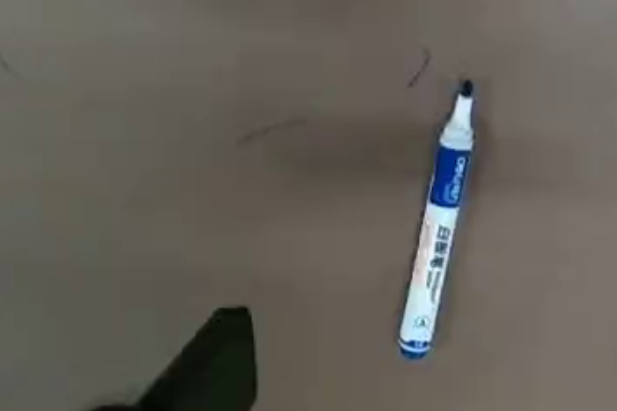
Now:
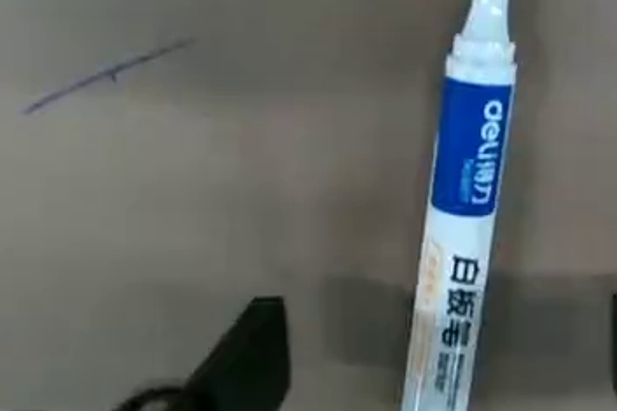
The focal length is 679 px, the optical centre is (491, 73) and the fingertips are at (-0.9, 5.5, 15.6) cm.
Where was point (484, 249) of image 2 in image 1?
[452, 223]
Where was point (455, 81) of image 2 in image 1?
[444, 147]
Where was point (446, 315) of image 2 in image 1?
[433, 253]
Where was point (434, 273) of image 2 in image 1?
[428, 233]
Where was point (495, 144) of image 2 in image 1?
[461, 176]
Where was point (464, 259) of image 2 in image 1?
[443, 227]
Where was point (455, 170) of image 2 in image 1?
[441, 187]
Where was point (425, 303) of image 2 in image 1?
[423, 248]
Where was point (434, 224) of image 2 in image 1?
[430, 211]
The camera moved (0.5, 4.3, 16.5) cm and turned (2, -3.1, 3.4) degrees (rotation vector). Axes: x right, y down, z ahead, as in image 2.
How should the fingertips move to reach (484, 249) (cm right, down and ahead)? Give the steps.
Match in image 1: (452, 223)
Lens distortion: small, but the parallax is too slight for a reliable depth
Estimated depth: about 14.5 cm
Right of the camera = (x - centre x) * depth / focal length = (484 - 491) * 14.5 / 679 = -0.1 cm
Down from the camera = (y - centre y) * depth / focal length = (249 - 73) * 14.5 / 679 = 3.8 cm
From the fingertips = (right, down, depth) - fingertips = (-0.1, 3.8, 14.5) - (-0.9, 5.5, 15.6) = (0.8, -1.7, -1.1) cm
Between the fingers? maybe
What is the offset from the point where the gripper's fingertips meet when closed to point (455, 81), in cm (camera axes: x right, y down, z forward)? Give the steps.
Match in image 1: (444, 147)
Lens distortion: small
Without the rotation = (444, 147) rotated by (-2, 3.1, -3.4) degrees = (486, 172)
Disparity in y = 172 - 81 = 91 px
Pixels from centre = 172 - 73 = 99 px
Depth = (focal length * move down - pixels from centre * move ahead) / disparity = (679 * 4.3 - 99 * 16.5) / 91 = (2919.7 - 1633.5) / 91 = 1286.2 / 91 = 14.1 cm
Right of the camera = (x - centre x) * depth / focal length = (455 - 491) * 14.1 / 679 = -0.7 cm
Down from the camera = (y - centre y) * depth / focal length = (81 - 73) * 14.1 / 679 = 0.2 cm
From the fingertips = (right, down, depth) - fingertips = (-0.7, 0.2, 14.1) - (-0.9, 5.5, 15.6) = (0.2, -5.3, -1.5) cm
Between the fingers? no
